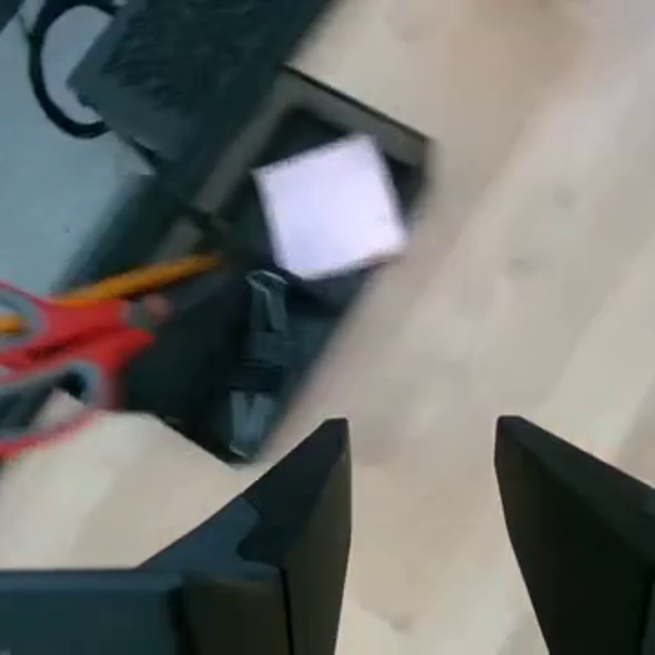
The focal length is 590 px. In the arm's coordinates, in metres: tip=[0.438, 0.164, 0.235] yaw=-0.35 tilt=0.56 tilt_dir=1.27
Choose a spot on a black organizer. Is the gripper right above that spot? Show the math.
Black organizer: pixel (233, 346)
Spot straight below the gripper: (398, 454)
Gap right in the image ≈ -0.093 m
Gap up in the image ≈ 0.061 m
Image right, in the arm's axes = (cos(yaw), sin(yaw)) = (cos(-0.35), sin(-0.35)) = (0.939, -0.343)
Image up, in the arm's axes = (-sin(yaw), cos(yaw)) = (0.343, 0.939)
Move = gap right * image right + gap up * image up = -0.093 * (0.939, -0.343) + 0.061 * (0.343, 0.939) = (-0.066, 0.089) m
Goal = tip + move = (0.438, 0.164) + (-0.066, 0.089) = (0.372, 0.253) m
Length of the move = sqrt((-0.066)^2 + 0.089^2) = 0.111 m
Lined up (within 0.02 m)? 0.111 >= 0.02, so no
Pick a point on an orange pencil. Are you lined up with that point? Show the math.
Orange pencil: pixel (142, 279)
Spot straight below the gripper: (398, 454)
Gap right in the image ≈ -0.135 m
Gap up in the image ≈ 0.091 m
Image right, in the arm's axes = (cos(yaw), sin(yaw)) = (cos(-0.35), sin(-0.35)) = (0.939, -0.343)
Image up, in the arm's axes = (-sin(yaw), cos(yaw)) = (0.343, 0.939)
Move = gap right * image right + gap up * image up = -0.135 * (0.939, -0.343) + 0.091 * (0.343, 0.939) = (-0.096, 0.132) m
Goal = tip + move = (0.438, 0.164) + (-0.096, 0.132) = (0.342, 0.296) m
Length of the move = sqrt((-0.096)^2 + 0.132^2) = 0.163 m
Lined up (within 0.02 m)? 0.163 >= 0.02, so no
